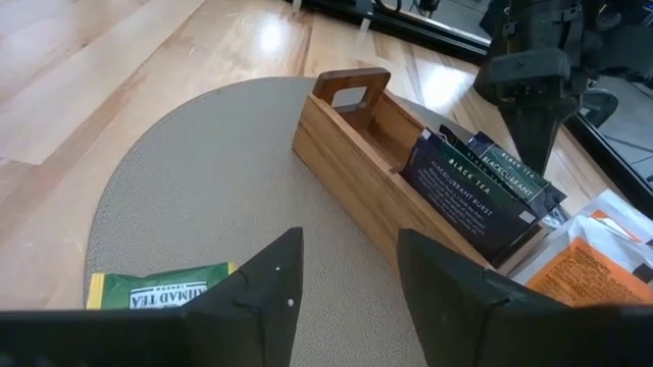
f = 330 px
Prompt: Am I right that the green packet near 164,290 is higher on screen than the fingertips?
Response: No

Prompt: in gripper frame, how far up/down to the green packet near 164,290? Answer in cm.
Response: 4.2 cm down

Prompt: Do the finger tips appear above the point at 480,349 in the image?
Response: Yes

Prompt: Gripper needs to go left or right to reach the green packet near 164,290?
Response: Left

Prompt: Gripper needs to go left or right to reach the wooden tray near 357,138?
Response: Right

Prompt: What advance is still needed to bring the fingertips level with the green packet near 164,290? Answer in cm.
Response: 2.9 cm

